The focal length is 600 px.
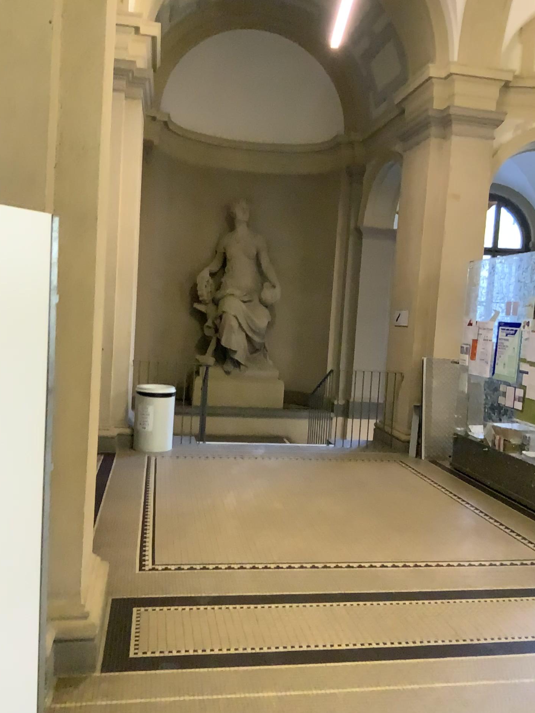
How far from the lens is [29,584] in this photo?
2.12 meters

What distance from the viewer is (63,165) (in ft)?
8.35

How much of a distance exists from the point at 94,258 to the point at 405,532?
10.6 feet

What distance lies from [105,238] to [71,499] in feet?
4.13

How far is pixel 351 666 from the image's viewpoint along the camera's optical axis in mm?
2888

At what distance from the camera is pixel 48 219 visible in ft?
6.74

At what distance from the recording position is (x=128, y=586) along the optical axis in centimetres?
354

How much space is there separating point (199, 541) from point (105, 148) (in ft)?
8.97

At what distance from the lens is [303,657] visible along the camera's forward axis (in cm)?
293

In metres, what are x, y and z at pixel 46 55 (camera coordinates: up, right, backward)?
(1.20, -0.88, -2.38)

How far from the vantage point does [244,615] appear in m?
3.30

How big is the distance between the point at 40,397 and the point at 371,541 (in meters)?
3.09

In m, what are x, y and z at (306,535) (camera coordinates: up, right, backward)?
(-1.33, 0.29, -4.50)

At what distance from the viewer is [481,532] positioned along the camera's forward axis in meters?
4.77

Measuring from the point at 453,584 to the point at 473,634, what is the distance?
0.59 meters

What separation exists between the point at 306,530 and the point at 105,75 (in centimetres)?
339

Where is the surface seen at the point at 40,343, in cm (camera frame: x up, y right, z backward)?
(4, -77, -206)

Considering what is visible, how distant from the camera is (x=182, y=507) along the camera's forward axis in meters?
4.97
